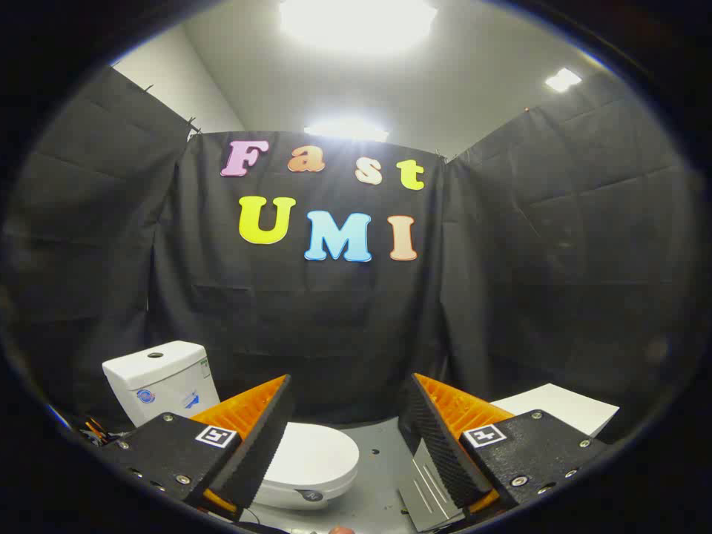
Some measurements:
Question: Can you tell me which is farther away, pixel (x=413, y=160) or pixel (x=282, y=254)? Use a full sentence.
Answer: Of the pair pixel (x=413, y=160) and pixel (x=282, y=254), the one farther out is pixel (x=413, y=160).

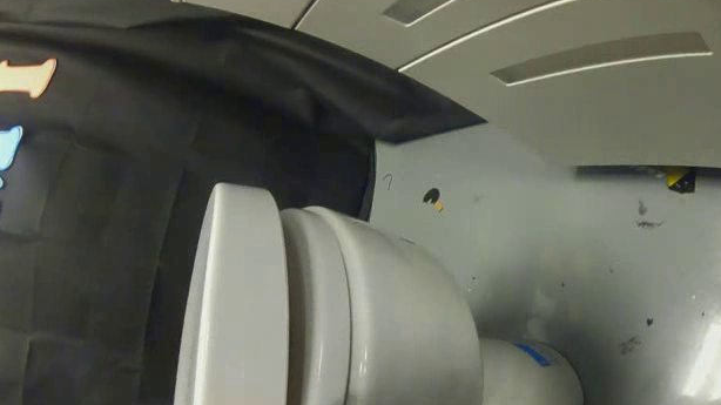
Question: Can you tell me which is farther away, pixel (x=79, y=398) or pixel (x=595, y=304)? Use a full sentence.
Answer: Of the pair pixel (x=79, y=398) and pixel (x=595, y=304), the one farther out is pixel (x=79, y=398).

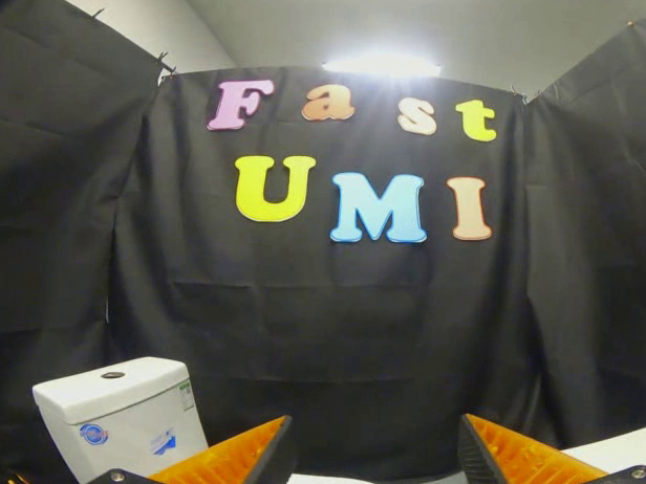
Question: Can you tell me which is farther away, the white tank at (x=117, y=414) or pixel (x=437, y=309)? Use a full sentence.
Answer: Of the pair the white tank at (x=117, y=414) and pixel (x=437, y=309), the one farther out is pixel (x=437, y=309).

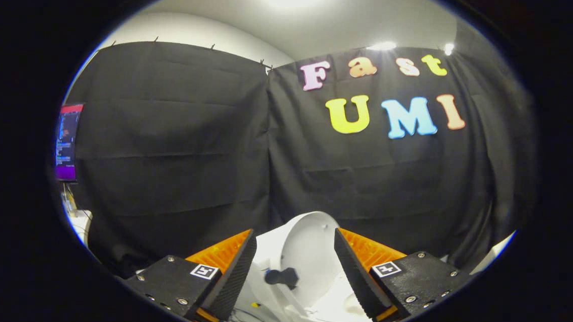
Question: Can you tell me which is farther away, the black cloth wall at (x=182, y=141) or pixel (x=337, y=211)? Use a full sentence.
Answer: Of the pair the black cloth wall at (x=182, y=141) and pixel (x=337, y=211), the one farther out is pixel (x=337, y=211).

